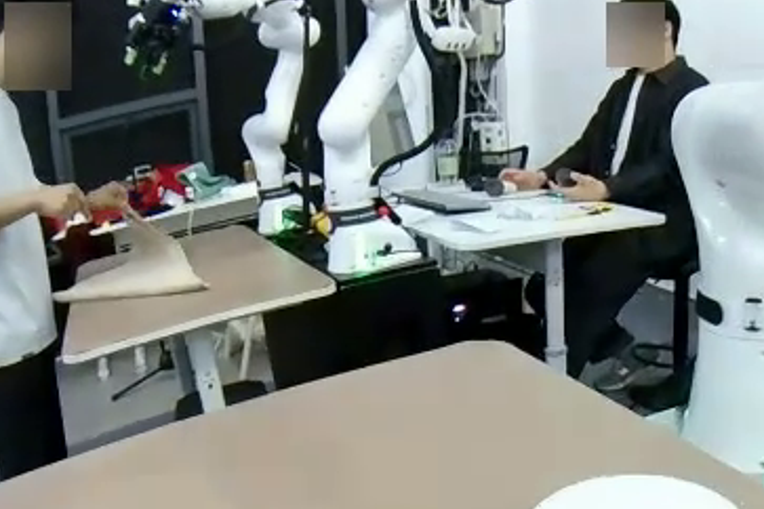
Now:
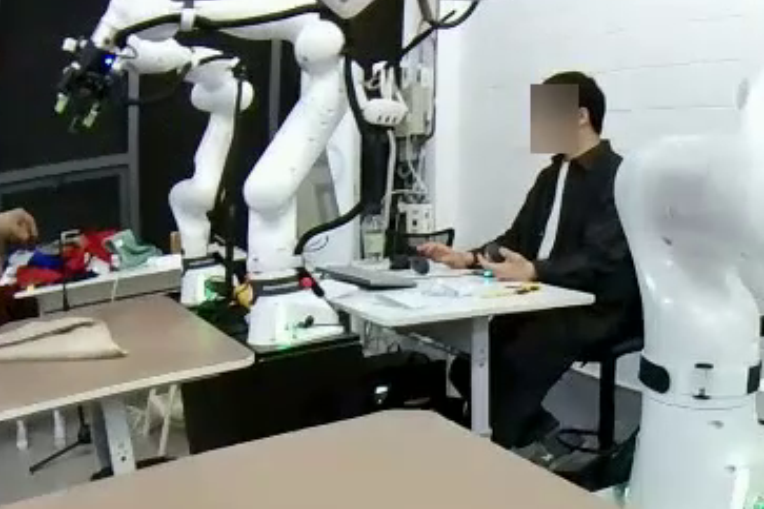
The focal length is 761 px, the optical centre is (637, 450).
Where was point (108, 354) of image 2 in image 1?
[190, 288]
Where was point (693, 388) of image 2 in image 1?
[744, 320]
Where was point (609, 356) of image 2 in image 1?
[681, 274]
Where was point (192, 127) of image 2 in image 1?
[262, 61]
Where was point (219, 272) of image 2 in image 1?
[296, 201]
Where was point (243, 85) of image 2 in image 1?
[309, 22]
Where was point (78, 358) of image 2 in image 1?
[160, 293]
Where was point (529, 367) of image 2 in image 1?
[602, 284]
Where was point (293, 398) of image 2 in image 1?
[373, 322]
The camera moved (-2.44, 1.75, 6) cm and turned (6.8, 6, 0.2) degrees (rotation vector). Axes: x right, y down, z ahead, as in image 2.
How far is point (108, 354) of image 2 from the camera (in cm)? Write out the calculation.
In image 1: (190, 288)
Lens distortion: too large to triangulate
Depth ≈ 138.1 cm
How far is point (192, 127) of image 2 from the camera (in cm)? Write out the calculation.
In image 1: (262, 61)
Lens distortion: too large to triangulate
Depth ≈ 379.1 cm
